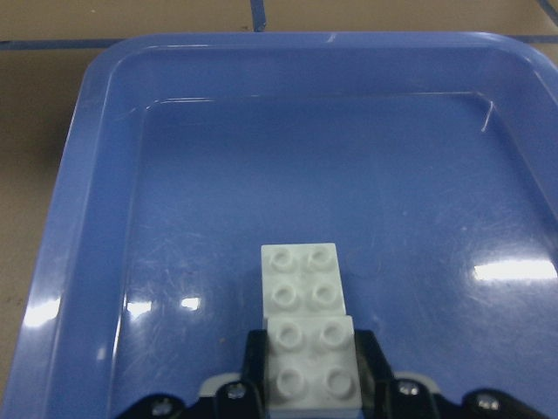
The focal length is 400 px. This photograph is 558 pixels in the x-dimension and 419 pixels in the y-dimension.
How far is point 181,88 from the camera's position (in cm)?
24.1

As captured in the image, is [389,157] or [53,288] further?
[389,157]

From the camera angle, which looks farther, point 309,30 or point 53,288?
point 309,30

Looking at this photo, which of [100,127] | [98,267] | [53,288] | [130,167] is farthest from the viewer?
[130,167]

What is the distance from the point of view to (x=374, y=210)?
0.21 metres

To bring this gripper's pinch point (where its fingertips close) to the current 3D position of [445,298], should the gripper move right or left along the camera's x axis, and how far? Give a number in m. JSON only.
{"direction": "right", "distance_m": 0.063}

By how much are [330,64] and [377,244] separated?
0.11 m

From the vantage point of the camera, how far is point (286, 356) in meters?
0.14

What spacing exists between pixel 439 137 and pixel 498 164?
36mm

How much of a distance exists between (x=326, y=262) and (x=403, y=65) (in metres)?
0.15

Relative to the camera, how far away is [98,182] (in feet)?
0.60

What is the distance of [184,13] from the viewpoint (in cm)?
30.3

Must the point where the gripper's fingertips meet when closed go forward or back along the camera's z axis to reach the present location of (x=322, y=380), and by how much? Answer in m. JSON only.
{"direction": "back", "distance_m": 0.023}

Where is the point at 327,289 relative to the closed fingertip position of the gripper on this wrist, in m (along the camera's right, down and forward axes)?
(0.006, -0.027, 0.001)

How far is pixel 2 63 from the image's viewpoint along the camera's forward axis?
26.1 centimetres

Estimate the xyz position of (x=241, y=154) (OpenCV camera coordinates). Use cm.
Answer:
(-2.4, -3.0, 22.6)

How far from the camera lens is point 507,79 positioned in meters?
0.24

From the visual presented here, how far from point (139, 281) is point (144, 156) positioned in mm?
74

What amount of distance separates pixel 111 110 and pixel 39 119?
61mm

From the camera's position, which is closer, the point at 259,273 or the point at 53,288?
the point at 53,288

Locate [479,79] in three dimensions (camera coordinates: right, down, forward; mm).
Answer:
(124, -81, 255)

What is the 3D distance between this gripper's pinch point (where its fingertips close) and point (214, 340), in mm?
41

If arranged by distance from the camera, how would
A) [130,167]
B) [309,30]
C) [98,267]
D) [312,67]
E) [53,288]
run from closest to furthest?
1. [53,288]
2. [98,267]
3. [130,167]
4. [312,67]
5. [309,30]

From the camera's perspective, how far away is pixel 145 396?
0.509 ft

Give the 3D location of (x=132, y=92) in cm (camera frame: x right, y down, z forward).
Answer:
(-8.6, -6.5, 22.9)

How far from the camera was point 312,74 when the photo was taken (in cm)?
24.4

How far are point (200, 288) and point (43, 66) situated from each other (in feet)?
0.63
